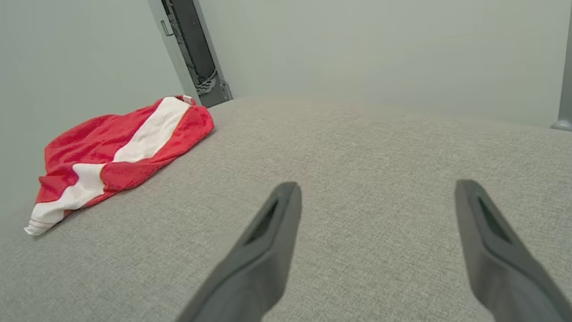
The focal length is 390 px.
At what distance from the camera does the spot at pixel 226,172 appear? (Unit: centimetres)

about 43.6 centimetres

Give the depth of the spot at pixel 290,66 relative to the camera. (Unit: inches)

about 40.8 inches

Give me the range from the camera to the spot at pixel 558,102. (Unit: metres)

about 0.596 metres

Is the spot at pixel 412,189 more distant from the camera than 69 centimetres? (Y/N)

N

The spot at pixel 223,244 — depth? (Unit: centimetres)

about 33.1 centimetres

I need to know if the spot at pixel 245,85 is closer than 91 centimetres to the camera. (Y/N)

N

